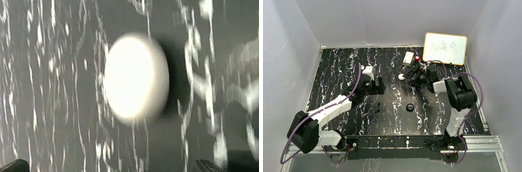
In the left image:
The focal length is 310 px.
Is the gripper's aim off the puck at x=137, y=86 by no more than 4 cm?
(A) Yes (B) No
(A) Yes
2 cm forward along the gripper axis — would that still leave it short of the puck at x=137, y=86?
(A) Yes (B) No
(A) Yes
